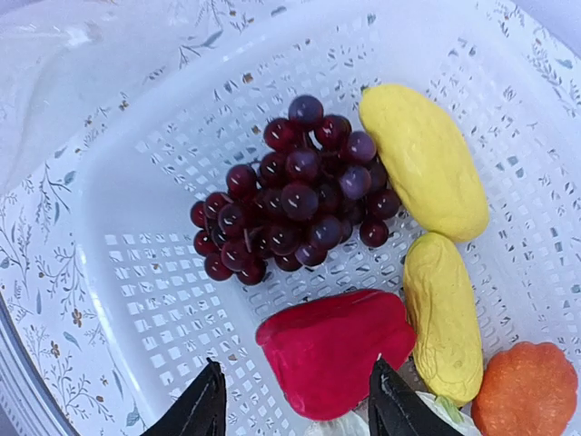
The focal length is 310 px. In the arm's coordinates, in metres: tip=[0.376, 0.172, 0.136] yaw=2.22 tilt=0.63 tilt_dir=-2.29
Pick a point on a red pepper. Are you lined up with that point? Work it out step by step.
Red pepper: pixel (323, 344)
Going straight down, the gripper lands at: (312, 337)
Gap right in the image ~ 0.006 m
Gap up in the image ~ -0.004 m
Image right, in the arm's axes = (cos(yaw), sin(yaw)) = (cos(2.22), sin(2.22)) = (-0.605, 0.797)
Image up, in the arm's axes = (-sin(yaw), cos(yaw)) = (-0.797, -0.605)
Move = gap right * image right + gap up * image up = 0.006 * (-0.605, 0.797) + (-0.004) * (-0.797, -0.605) = (0.000, 0.007) m
Target = tip + move = (0.376, 0.172) + (0.000, 0.007) = (0.376, 0.179) m
Length of the move = sqrt(0.000**2 + 0.007**2) = 0.007 m
Lined up (within 0.02 m)? 0.007 < 0.02, so yes
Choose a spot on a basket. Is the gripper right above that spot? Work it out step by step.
Basket: pixel (168, 318)
Going straight down, the gripper lands at: (312, 337)
Gap right in the image ~ -0.082 m
Gap up in the image ~ 0.007 m
Image right, in the arm's axes = (cos(yaw), sin(yaw)) = (cos(2.22), sin(2.22)) = (-0.605, 0.797)
Image up, in the arm's axes = (-sin(yaw), cos(yaw)) = (-0.797, -0.605)
Move = gap right * image right + gap up * image up = -0.082 * (-0.605, 0.797) + 0.007 * (-0.797, -0.605) = (0.044, -0.070) m
Target = tip + move = (0.376, 0.172) + (0.044, -0.070) = (0.420, 0.102) m
Length of the move = sqrt(0.044**2 + (-0.070)**2) = 0.083 m
Lined up (within 0.02 m)? 0.083 >= 0.02, so no
